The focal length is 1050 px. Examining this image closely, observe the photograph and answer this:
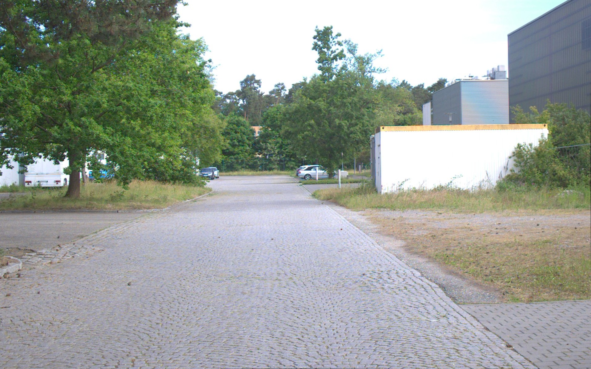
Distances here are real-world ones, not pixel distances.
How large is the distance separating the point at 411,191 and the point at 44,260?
21.1 metres

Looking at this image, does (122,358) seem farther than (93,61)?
No

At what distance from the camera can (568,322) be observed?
1002cm

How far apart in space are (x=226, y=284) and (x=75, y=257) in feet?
16.9

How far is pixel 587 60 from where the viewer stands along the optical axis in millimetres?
58075

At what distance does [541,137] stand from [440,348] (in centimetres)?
3061

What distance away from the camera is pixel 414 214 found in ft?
97.2

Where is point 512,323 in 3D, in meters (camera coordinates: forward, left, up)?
(10.00, -2.08, -1.35)

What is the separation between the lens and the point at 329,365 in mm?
7992

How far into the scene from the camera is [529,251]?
17.7 m

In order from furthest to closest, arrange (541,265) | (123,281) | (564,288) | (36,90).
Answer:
(36,90)
(541,265)
(123,281)
(564,288)

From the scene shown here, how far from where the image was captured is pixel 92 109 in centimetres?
3598

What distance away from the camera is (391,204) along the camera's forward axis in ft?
115

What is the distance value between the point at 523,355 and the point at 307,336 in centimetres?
192

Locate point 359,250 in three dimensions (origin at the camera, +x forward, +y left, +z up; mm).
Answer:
(18527, -1167, -1210)

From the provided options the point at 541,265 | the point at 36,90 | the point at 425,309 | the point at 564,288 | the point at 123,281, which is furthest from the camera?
the point at 36,90

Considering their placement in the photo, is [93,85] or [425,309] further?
[93,85]

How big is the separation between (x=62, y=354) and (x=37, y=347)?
664mm

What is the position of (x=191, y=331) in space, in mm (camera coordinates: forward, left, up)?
(9725, 936, -1383)

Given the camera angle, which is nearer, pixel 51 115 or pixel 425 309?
pixel 425 309

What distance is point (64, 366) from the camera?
26.3ft

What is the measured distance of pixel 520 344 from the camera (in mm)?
8862

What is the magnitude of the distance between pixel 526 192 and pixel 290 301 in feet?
83.2
